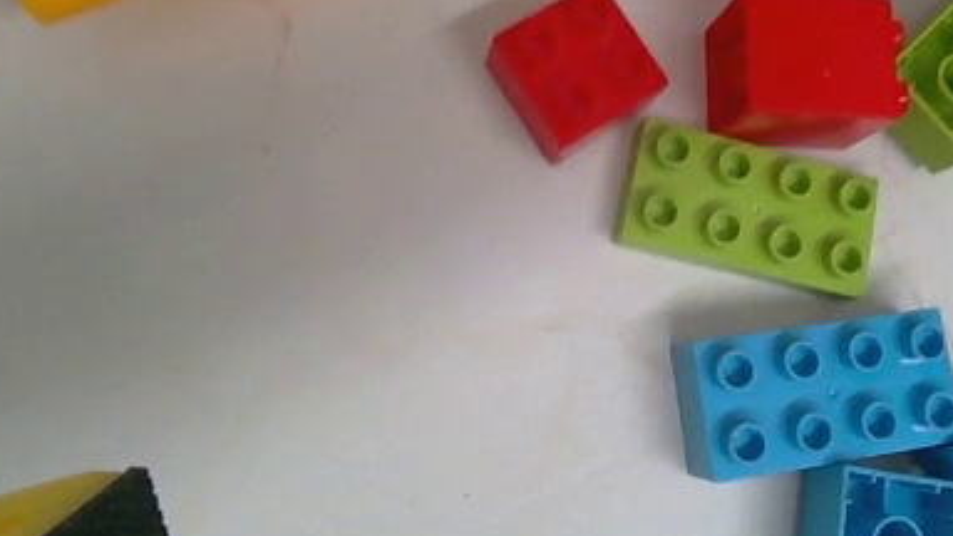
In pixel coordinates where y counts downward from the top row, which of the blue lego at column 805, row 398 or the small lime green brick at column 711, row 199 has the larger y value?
the blue lego
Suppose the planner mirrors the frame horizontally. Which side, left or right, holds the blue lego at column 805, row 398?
left
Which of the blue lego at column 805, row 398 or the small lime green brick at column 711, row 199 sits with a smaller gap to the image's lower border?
the blue lego
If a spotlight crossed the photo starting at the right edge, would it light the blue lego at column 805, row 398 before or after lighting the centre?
before
